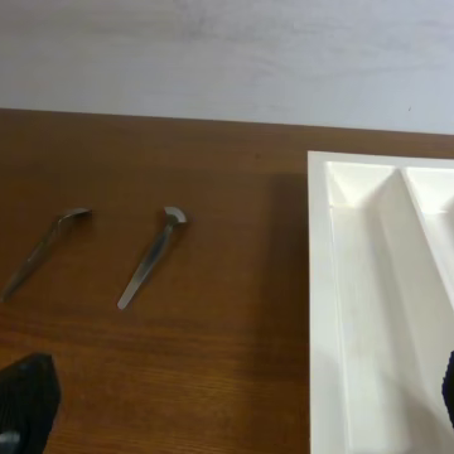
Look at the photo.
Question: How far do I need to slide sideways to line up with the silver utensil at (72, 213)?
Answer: Left by 18.6 cm

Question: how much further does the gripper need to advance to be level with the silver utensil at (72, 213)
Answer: Roughly 30.8 cm

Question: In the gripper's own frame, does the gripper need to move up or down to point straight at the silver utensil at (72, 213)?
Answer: Down

